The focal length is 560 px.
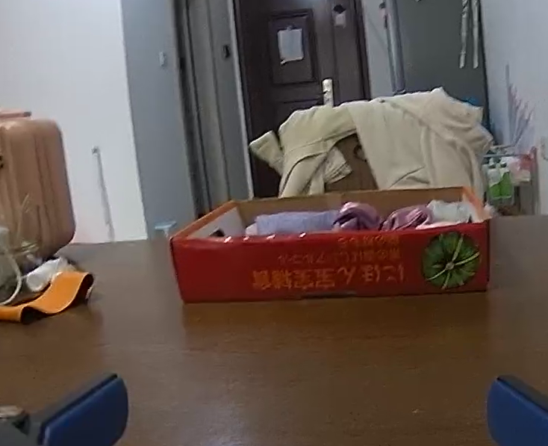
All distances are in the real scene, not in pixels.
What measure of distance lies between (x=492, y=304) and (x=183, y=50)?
12.896 feet

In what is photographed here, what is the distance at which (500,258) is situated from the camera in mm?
618

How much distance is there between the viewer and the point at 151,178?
329.4 cm

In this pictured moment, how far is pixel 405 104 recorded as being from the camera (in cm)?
134.4

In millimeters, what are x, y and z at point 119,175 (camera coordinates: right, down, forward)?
(-898, -275, 3129)

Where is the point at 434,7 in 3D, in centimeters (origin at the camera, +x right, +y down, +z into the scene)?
(92.6, -127.5, 299.8)

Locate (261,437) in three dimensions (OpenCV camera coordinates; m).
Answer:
(-0.009, 0.134, 0.331)

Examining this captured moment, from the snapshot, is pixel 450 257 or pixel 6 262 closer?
pixel 450 257

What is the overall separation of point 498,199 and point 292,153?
41.13 inches

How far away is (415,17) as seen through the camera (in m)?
3.049

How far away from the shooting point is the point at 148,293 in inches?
25.60

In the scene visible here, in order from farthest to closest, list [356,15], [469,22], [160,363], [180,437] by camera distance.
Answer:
[356,15]
[469,22]
[160,363]
[180,437]

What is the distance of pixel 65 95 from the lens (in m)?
3.079

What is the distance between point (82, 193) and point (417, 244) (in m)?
2.977

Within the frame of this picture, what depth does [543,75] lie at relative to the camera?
1.811 meters

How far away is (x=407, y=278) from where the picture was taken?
1.744 feet

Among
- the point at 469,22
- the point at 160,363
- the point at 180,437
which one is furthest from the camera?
the point at 469,22

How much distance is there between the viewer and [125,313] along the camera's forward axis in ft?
1.937

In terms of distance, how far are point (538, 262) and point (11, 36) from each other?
338.3cm

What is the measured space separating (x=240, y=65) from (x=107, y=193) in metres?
2.377

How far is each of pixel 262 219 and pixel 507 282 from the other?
316 mm

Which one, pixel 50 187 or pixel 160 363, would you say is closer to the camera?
pixel 160 363

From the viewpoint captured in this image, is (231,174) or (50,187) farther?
(231,174)
